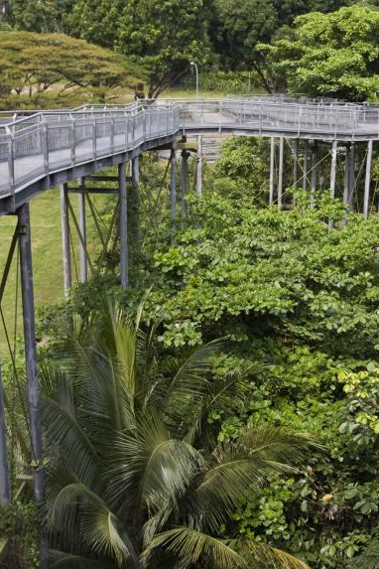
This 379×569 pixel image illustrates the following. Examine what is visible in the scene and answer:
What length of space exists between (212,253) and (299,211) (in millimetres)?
4747

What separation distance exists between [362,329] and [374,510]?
3.74 meters

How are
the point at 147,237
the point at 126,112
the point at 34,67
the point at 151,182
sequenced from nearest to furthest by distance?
the point at 126,112 < the point at 147,237 < the point at 151,182 < the point at 34,67

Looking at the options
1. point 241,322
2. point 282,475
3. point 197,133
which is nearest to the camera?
point 282,475

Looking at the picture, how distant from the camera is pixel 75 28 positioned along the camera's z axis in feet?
164

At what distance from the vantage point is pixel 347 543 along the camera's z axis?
30.2ft

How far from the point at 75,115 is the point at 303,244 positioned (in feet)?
17.0

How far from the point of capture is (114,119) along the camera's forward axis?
47.4 ft

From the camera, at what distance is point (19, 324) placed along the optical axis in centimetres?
2656

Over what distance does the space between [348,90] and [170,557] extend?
80.2 feet

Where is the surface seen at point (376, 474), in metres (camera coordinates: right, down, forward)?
(2.55, 2.58, 10.00)

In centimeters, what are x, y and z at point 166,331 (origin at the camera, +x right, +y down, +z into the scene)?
(-38, 76, 1199)

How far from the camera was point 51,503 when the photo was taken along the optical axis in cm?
898

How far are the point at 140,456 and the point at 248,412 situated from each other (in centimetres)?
241

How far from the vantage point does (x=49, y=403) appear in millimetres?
9811

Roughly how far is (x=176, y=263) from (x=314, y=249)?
2.78 meters

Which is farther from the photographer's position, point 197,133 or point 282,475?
point 197,133

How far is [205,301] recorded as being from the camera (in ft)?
39.0

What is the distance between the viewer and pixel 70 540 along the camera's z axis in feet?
31.4

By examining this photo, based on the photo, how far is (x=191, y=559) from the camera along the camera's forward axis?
9.13 meters

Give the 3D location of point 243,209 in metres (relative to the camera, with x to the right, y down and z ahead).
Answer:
(1.27, -1.77, 17.14)

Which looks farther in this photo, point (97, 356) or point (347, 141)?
point (347, 141)

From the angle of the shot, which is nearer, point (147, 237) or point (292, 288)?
point (292, 288)
